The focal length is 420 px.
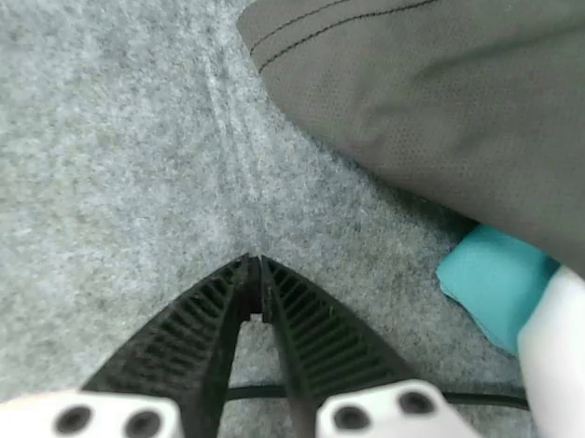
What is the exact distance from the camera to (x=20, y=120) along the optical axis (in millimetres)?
144

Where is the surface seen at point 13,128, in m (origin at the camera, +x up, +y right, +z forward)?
(0.031, -0.095, 0.144)

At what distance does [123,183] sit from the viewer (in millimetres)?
149

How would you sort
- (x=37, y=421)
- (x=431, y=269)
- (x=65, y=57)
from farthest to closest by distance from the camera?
(x=431, y=269) > (x=65, y=57) > (x=37, y=421)

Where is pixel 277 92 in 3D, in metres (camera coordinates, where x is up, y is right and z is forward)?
(0.047, -0.006, 0.158)

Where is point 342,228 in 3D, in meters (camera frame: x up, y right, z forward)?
(-0.004, 0.020, 0.168)

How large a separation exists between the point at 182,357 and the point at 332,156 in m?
0.10

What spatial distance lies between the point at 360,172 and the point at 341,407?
0.343ft

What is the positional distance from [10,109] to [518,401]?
22.4cm

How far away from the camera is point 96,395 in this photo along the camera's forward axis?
7.9cm

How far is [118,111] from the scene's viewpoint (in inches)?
5.82

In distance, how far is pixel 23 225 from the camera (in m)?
0.14

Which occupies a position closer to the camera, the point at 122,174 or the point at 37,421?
the point at 37,421

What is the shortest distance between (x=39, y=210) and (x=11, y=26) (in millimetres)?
64

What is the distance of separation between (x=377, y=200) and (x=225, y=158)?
62 mm

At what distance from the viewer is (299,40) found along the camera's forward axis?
153 mm

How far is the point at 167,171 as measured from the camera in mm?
151

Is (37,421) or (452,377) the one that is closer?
(37,421)

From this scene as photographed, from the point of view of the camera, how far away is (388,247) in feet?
0.56

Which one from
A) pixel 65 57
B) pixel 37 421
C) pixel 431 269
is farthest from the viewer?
pixel 431 269

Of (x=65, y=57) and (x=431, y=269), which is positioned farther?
(x=431, y=269)

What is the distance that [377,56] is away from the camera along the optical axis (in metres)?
0.15

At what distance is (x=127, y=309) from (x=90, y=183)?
46 millimetres
